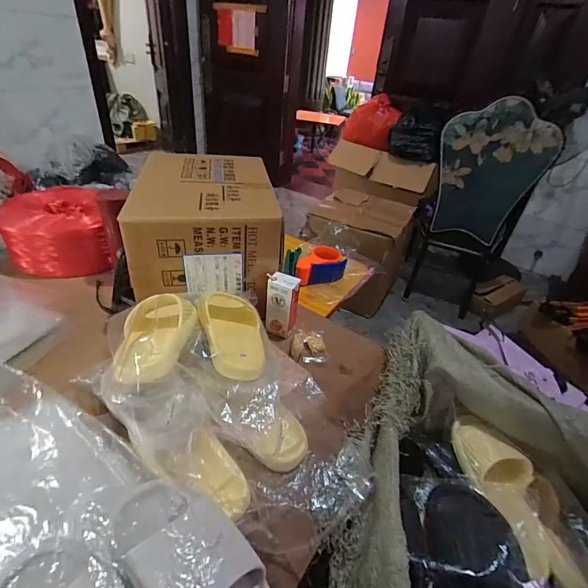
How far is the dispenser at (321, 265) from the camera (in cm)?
93.0
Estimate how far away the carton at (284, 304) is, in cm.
70.7
